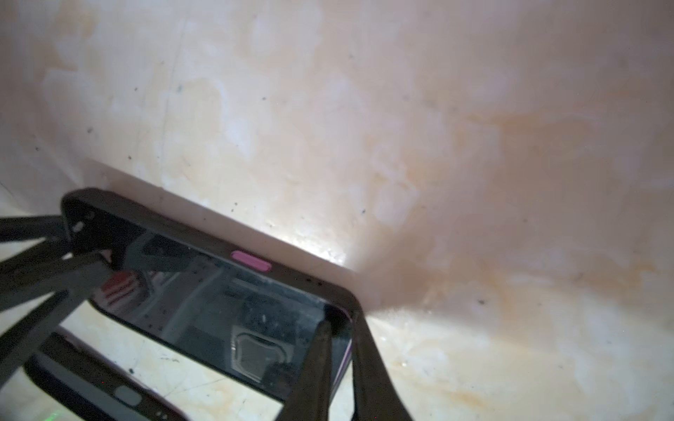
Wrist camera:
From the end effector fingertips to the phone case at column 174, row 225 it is 3 in.
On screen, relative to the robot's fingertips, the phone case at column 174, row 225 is higher.
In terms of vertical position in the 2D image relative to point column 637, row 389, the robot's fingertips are further up.
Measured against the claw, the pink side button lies left.
